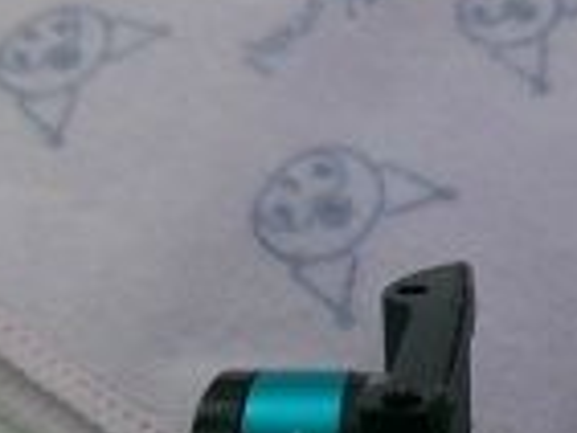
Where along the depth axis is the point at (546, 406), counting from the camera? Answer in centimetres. 11.0 cm
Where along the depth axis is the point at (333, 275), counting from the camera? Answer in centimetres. 12.9 cm
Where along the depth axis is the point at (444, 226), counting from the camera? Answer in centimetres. 13.5 cm
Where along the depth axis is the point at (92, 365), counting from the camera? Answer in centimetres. 13.6 cm
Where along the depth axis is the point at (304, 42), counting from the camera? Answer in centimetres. 16.6 cm
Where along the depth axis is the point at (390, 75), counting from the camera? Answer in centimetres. 16.0 cm
